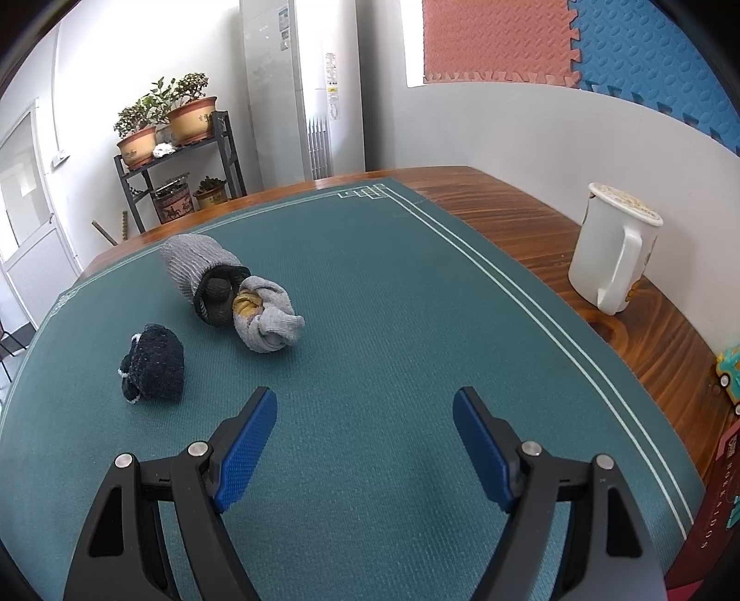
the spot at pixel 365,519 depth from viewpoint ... 11 centimetres
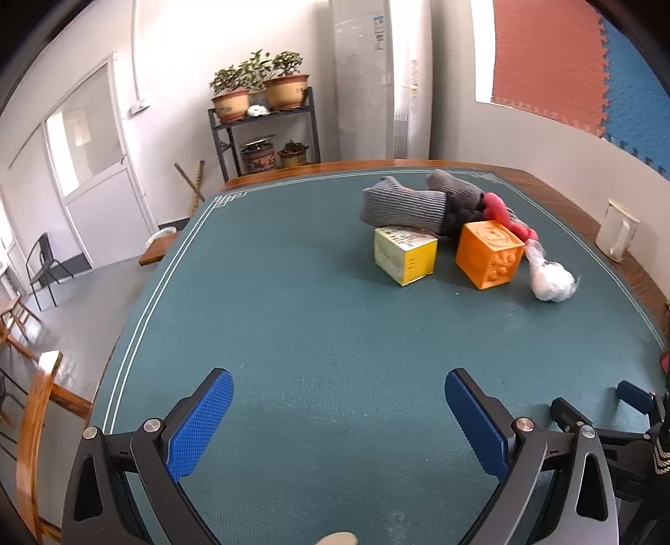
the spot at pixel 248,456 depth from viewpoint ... 14 centimetres
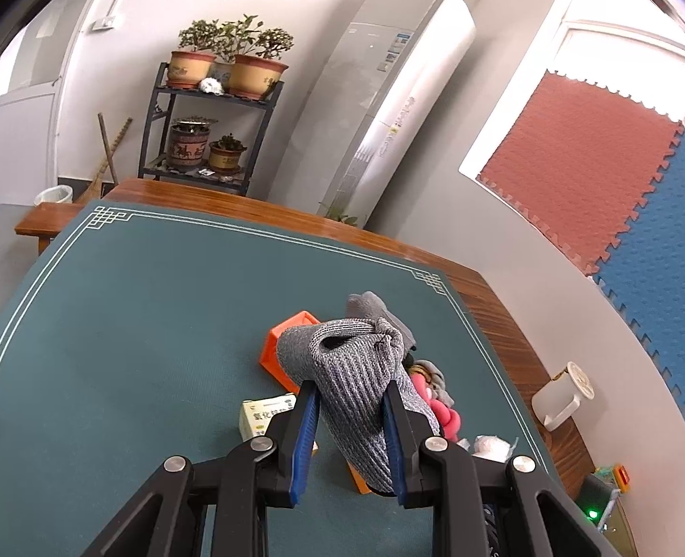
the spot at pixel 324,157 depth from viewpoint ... 120 centimetres
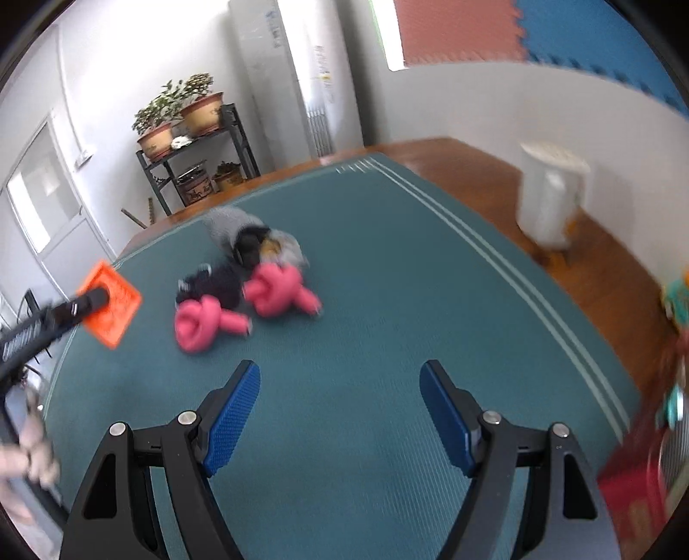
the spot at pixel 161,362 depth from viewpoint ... 23 centimetres
